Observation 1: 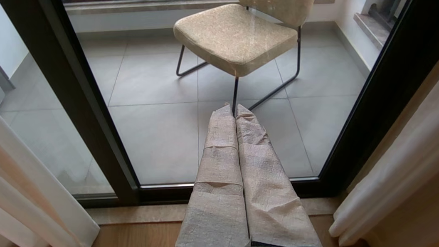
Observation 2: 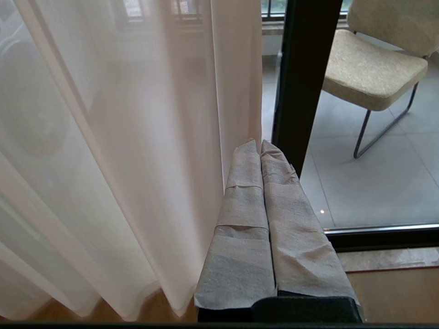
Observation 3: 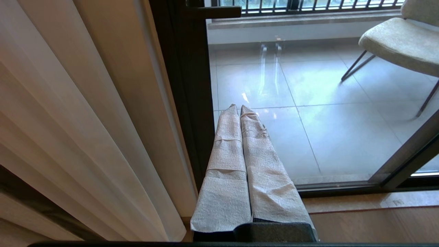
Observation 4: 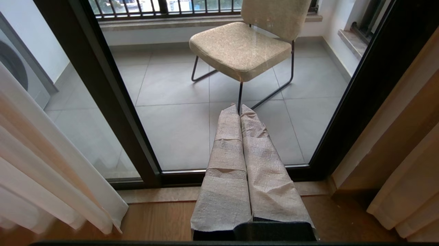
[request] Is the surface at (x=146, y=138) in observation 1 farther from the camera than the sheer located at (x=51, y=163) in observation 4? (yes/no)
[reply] yes
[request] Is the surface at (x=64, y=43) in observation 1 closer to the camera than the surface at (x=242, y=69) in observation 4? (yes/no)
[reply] yes
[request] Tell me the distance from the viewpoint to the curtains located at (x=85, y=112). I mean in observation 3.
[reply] 38.6 cm
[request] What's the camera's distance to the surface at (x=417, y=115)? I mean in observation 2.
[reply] 155.9 cm
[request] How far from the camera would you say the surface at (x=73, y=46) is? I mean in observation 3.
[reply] 33.0 cm
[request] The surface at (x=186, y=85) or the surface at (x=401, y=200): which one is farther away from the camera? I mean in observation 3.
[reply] the surface at (x=401, y=200)
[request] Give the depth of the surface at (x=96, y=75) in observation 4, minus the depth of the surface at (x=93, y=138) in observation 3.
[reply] 23.8 cm
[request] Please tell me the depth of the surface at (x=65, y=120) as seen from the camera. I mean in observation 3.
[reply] 37.7 cm
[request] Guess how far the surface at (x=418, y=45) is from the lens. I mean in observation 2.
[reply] 131.1 cm
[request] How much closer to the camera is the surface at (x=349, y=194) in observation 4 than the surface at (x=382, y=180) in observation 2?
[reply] 21.4 cm
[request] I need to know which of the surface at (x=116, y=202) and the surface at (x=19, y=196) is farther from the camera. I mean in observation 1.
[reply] the surface at (x=116, y=202)
